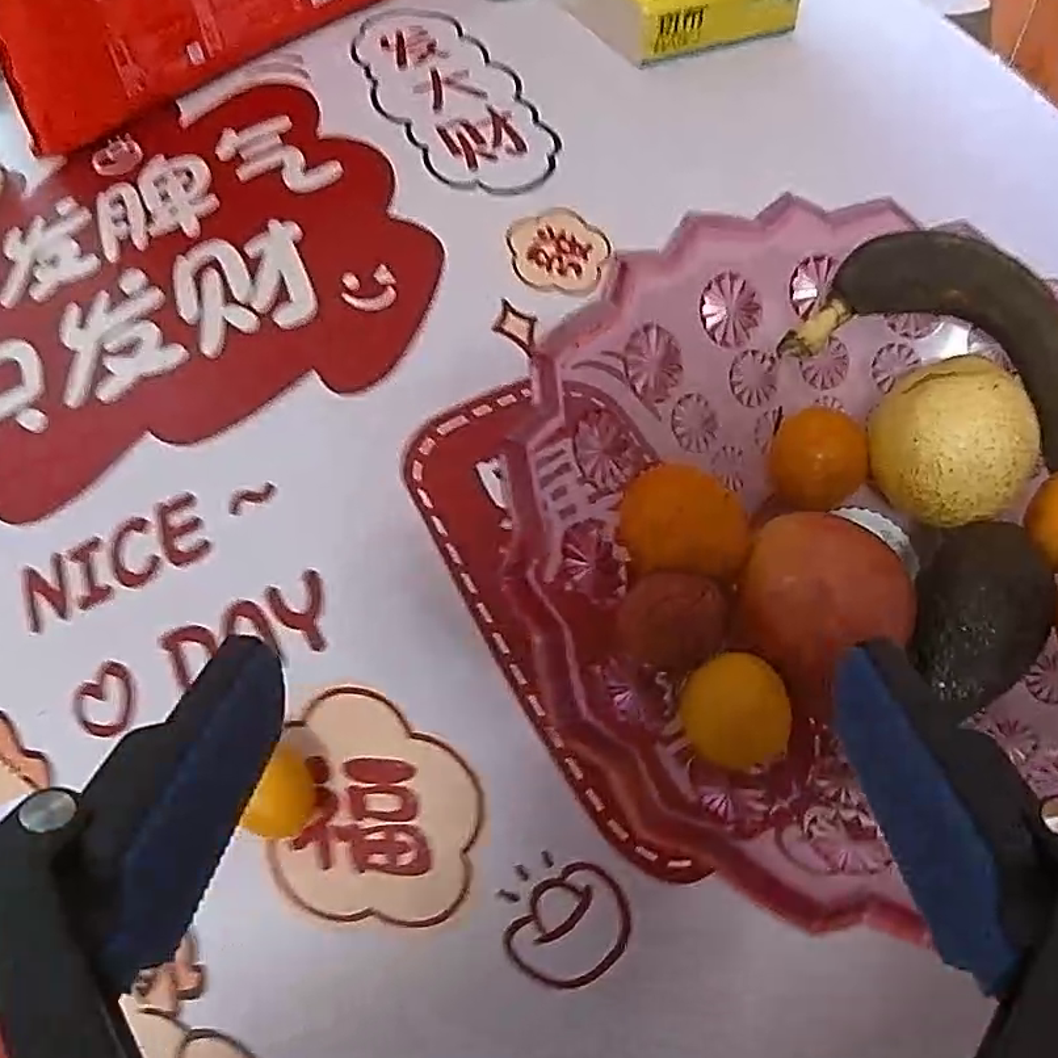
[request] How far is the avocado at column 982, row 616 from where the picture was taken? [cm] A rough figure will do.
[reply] 24 cm
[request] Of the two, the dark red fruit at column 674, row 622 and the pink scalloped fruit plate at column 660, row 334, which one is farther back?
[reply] The pink scalloped fruit plate
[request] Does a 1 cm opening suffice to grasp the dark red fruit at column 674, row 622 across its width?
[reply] Nope
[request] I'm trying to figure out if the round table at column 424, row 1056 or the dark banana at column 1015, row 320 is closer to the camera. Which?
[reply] The round table
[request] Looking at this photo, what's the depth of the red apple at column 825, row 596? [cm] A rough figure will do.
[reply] 23 cm
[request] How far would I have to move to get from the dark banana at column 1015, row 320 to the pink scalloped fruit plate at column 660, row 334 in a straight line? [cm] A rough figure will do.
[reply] 14 cm
